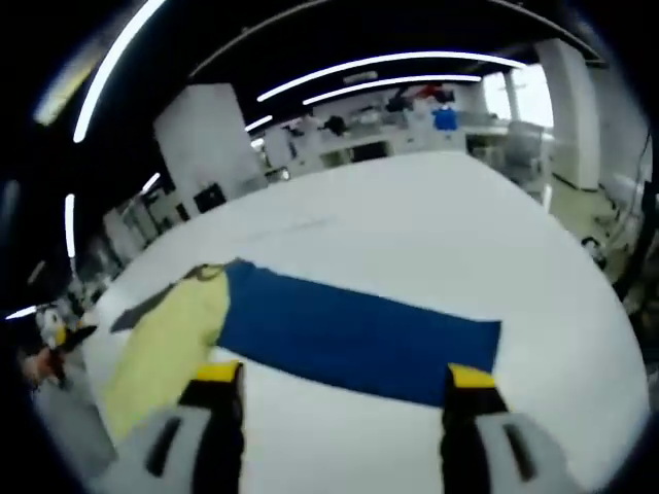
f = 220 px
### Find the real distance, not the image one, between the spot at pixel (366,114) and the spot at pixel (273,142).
Roughly 430.7cm.

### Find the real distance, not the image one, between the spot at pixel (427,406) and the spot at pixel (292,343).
Roughly 14.8cm.

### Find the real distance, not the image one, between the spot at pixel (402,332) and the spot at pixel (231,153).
Roughly 335.6cm.

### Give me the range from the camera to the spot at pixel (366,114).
Roughly 502.1cm.

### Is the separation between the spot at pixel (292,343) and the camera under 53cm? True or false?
True.

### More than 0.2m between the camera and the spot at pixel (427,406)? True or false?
False.

